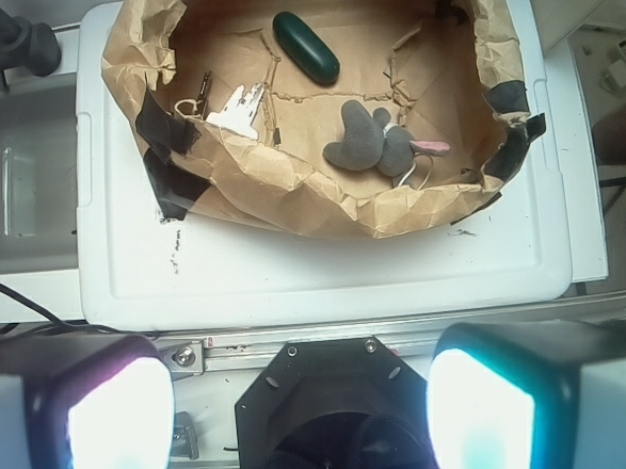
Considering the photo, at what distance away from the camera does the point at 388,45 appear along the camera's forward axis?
0.34 meters

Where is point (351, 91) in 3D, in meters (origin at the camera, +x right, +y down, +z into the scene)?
(0.037, -0.138, 0.339)

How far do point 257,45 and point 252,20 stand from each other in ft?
0.08

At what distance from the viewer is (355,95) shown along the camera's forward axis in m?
0.34

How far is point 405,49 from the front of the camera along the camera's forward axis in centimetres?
34.0

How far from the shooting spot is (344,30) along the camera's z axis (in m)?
0.34

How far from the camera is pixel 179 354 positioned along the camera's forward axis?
0.34 metres

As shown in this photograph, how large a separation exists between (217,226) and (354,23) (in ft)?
0.80

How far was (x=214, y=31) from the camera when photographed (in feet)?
1.09

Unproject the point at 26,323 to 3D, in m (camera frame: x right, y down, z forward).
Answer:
(-0.309, 0.097, 0.342)

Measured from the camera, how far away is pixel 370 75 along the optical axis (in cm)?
34.1

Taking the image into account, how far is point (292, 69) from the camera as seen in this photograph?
1.110 feet

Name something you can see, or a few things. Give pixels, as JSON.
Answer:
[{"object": "bunny", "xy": [374, 143]}, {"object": "clear tub", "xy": [17, 175]}, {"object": "case", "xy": [305, 46]}]
